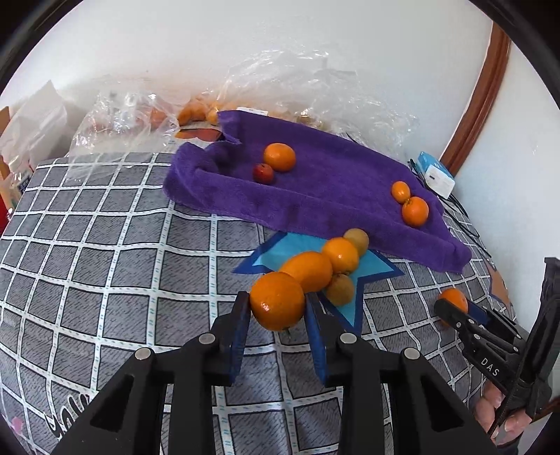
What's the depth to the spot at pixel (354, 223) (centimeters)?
The camera is 19.4 centimeters from the spot at pixel (354, 223).
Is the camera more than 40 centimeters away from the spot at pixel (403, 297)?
no
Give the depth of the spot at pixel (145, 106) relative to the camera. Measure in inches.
Somewhere near 8.8 inches.
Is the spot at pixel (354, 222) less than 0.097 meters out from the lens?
no
